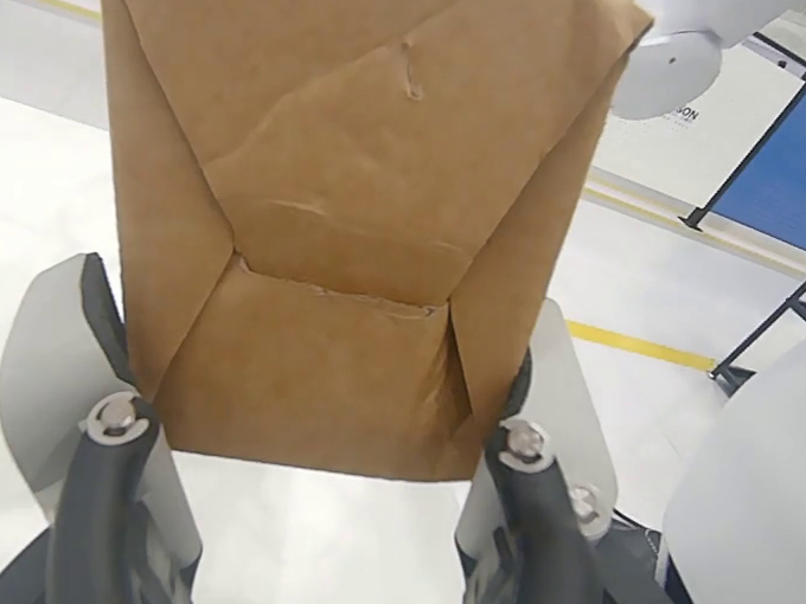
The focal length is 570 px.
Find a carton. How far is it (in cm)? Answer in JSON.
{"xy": [356, 143], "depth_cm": 8.6}
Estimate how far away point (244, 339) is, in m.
0.100
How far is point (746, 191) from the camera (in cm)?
358.4
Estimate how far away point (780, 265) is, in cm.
365.3
